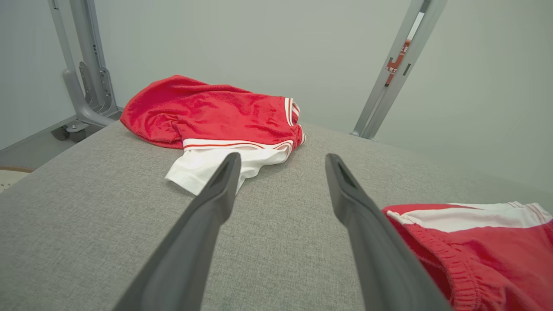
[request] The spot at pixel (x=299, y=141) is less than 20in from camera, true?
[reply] Yes
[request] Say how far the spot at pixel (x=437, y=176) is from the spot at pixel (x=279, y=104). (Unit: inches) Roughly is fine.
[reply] 12in
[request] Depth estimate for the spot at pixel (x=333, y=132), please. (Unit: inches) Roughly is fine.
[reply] 17in
